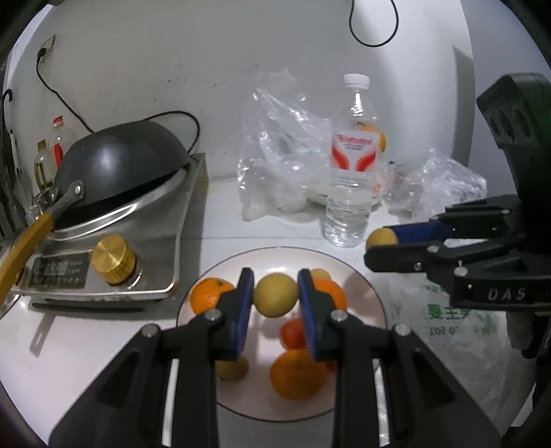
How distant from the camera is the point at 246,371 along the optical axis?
127 mm

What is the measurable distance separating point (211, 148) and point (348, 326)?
0.533m

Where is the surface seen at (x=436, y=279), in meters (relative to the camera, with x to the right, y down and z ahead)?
(0.081, 0.028, 0.079)

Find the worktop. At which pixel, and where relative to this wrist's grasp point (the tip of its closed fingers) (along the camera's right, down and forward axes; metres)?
[220, 221], offset (-0.090, -0.038, 0.224)

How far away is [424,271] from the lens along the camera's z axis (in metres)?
0.091

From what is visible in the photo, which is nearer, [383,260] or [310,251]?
[383,260]

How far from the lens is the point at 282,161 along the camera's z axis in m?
0.288

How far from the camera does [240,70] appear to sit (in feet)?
1.375

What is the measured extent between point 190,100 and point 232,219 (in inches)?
13.23

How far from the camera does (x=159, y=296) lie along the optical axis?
141 mm

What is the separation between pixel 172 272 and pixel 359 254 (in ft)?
0.751

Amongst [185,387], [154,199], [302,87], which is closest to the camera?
[185,387]

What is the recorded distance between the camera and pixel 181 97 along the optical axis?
423mm

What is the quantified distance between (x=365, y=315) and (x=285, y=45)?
1.930 ft

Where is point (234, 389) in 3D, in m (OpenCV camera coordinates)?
(-0.028, 0.121, 0.117)

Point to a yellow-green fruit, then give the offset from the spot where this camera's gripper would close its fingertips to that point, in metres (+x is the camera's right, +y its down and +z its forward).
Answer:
(276,294), offset (0.002, 0.001, -0.028)

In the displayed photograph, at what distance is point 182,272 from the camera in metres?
0.245

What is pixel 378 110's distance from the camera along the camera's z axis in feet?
1.714

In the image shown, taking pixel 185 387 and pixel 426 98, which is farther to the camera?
pixel 426 98
